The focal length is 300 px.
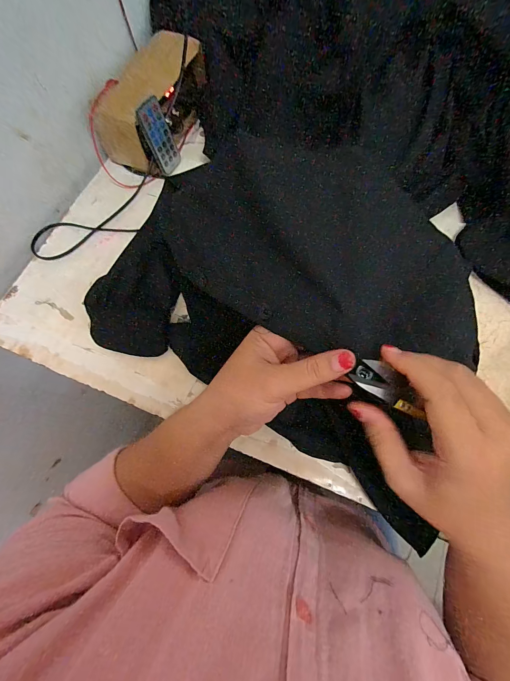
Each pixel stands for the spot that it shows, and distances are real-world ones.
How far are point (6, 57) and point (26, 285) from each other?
0.789 ft

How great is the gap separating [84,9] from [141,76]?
0.085 metres

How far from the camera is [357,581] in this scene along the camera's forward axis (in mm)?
218

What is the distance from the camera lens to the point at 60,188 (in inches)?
16.19

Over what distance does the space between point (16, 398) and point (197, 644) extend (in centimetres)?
48.6

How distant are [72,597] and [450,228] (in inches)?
20.23

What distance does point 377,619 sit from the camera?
0.197 m

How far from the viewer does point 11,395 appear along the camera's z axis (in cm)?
47.2

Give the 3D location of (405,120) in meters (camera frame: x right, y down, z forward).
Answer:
(0.193, -0.283, 0.387)

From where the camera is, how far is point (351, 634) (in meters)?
0.186

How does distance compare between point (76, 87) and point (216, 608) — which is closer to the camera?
point (216, 608)

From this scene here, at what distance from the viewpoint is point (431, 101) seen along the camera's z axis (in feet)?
1.211

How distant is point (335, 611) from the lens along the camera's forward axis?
0.647 ft

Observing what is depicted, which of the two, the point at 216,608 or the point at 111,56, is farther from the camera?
the point at 111,56

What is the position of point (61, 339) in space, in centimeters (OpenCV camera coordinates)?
(-22.9, -0.1, 35.7)

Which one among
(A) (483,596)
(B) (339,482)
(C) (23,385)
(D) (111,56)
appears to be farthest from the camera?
(C) (23,385)

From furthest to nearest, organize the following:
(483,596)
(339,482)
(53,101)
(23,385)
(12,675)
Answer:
(23,385) → (53,101) → (339,482) → (483,596) → (12,675)

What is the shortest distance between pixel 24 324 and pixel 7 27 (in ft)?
1.009

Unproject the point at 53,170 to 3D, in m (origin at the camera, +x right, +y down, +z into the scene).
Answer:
(-0.263, -0.222, 0.394)

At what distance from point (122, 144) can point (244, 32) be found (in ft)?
0.704

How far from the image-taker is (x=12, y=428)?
49.1cm

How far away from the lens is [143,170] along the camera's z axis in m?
0.426

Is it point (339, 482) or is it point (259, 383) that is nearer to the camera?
point (259, 383)
